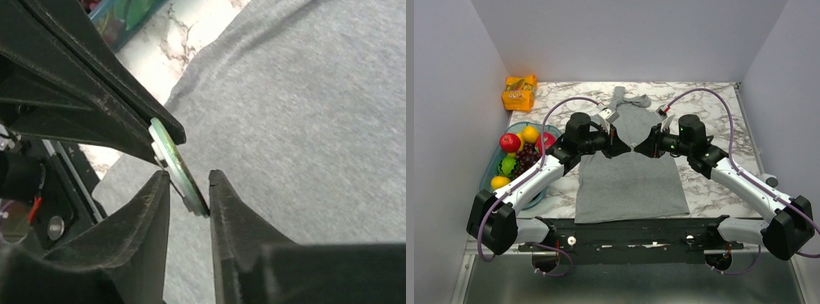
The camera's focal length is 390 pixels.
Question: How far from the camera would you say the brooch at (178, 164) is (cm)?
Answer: 14.4 cm

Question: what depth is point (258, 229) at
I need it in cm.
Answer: 9.0 cm

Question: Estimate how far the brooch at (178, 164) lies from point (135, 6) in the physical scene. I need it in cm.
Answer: 38.1 cm

